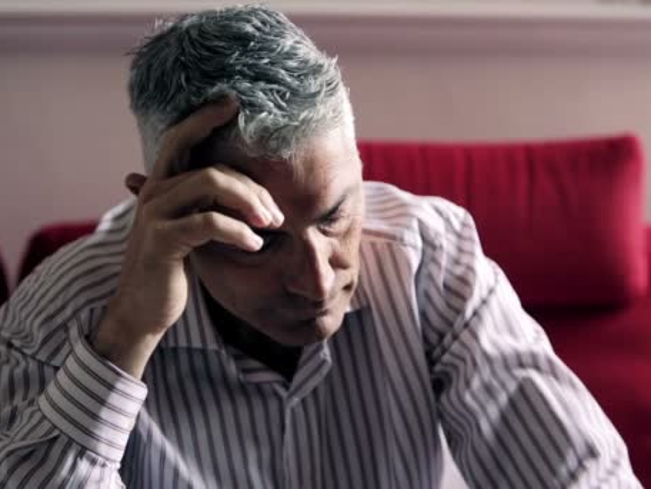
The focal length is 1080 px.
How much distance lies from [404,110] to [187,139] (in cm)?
99

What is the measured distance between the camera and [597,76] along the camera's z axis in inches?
76.8

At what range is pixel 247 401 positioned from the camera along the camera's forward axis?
49.5 inches

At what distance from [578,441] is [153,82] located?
585mm

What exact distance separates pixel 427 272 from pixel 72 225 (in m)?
0.66

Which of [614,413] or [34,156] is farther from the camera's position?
[34,156]

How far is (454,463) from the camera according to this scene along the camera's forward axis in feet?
4.59

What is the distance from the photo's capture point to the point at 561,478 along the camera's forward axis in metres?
1.16

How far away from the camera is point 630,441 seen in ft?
5.24

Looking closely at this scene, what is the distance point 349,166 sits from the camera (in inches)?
42.5

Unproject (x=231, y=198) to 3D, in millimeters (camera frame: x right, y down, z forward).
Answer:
(-86, -43, 997)

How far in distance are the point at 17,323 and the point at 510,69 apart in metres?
1.05

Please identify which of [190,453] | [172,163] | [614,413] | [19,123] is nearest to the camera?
[172,163]

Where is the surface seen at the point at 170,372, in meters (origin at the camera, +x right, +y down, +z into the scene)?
(-0.18, 0.15, 1.26)

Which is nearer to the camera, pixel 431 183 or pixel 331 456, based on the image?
pixel 331 456

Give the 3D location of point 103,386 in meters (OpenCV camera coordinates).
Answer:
(-0.22, 0.14, 1.08)

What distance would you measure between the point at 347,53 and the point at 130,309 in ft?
3.12

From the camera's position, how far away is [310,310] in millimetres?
1114

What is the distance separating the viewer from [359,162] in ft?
3.66

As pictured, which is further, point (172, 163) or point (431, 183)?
point (431, 183)

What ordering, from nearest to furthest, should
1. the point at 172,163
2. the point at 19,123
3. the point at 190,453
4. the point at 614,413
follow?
the point at 172,163, the point at 190,453, the point at 614,413, the point at 19,123

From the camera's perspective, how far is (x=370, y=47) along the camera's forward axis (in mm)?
1914

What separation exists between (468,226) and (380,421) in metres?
0.26
